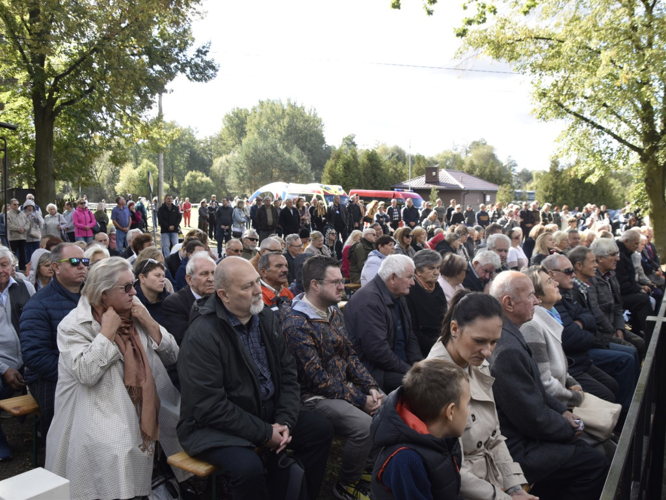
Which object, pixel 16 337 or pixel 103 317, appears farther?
pixel 16 337

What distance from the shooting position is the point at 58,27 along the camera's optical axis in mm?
14859

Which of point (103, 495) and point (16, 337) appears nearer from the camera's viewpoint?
point (103, 495)

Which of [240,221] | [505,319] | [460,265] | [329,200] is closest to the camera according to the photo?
[505,319]

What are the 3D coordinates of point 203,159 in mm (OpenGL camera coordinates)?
(-19445, 13499, -78812)

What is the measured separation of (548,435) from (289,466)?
1.56 meters

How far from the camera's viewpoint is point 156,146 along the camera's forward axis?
2055 centimetres

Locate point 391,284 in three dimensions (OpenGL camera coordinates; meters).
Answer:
(0.50, -0.29, -4.52)

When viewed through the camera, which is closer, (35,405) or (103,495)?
(103,495)

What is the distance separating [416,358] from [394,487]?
2.71m

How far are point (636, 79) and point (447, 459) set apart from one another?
1419cm

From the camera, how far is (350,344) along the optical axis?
4043 millimetres

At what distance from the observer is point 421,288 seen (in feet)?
16.9

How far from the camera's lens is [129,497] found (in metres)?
2.92

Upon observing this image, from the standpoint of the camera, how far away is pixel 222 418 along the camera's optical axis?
2.92 metres

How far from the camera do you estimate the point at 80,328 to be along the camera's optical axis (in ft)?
9.98

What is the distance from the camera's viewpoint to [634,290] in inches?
290

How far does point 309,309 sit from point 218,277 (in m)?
0.87

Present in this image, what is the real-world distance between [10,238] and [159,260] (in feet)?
30.3

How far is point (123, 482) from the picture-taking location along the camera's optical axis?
114 inches

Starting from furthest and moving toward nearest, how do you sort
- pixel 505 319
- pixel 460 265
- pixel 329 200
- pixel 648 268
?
pixel 329 200 → pixel 648 268 → pixel 460 265 → pixel 505 319

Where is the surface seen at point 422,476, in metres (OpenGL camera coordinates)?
(0.35, -0.89, -2.07)

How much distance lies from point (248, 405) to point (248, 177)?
59.9m
